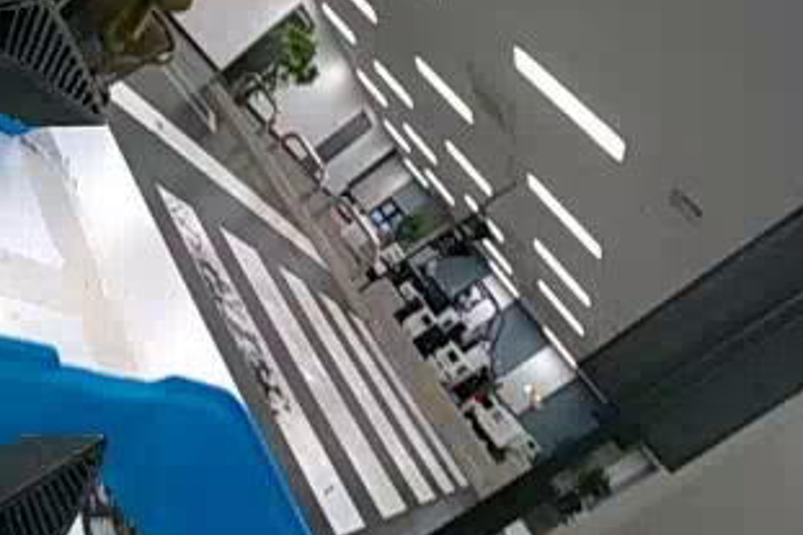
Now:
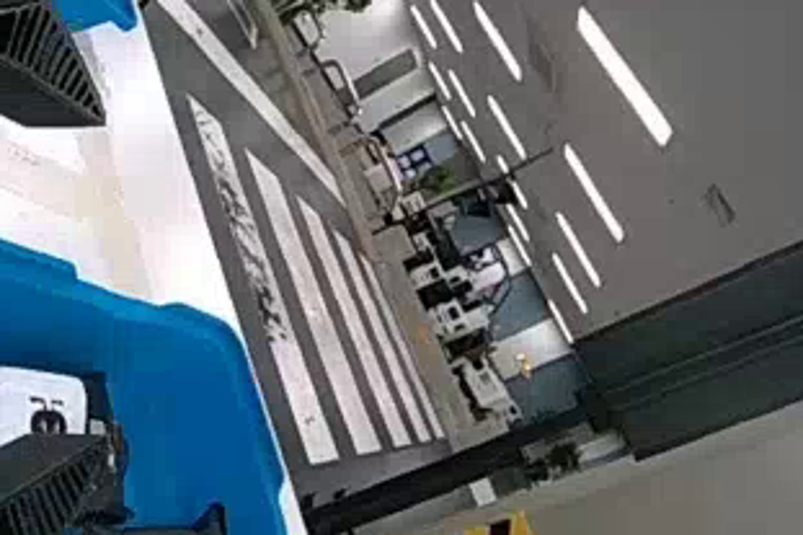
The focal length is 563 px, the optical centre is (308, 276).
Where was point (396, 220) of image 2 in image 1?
[379, 274]
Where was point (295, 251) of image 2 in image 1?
[285, 319]
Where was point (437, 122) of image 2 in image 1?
[402, 174]
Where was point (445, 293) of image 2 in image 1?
[440, 337]
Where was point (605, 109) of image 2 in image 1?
[558, 136]
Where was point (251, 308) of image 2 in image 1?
[251, 384]
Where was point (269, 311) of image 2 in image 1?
[269, 384]
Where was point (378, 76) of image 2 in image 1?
[337, 140]
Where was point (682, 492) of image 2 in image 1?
[724, 498]
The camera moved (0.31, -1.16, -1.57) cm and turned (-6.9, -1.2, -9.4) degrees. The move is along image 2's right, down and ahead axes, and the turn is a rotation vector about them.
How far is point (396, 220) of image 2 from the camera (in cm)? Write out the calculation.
Match in image 1: (379, 274)
Lens distortion: small
Without the rotation = (379, 274) rotated by (6.9, 1.2, 9.4) degrees = (396, 219)
Shift in y = 219 - 220 = -1 px, too small to triangulate
Depth by eye: about 755.7 cm
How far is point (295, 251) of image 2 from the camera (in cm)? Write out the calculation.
Match in image 1: (285, 319)
Lens distortion: small
Without the rotation = (285, 319) rotated by (6.9, 1.2, 9.4) degrees = (296, 248)
Shift in y = 248 - 251 = -3 px, too small to triangulate
Depth by eye: about 394.3 cm
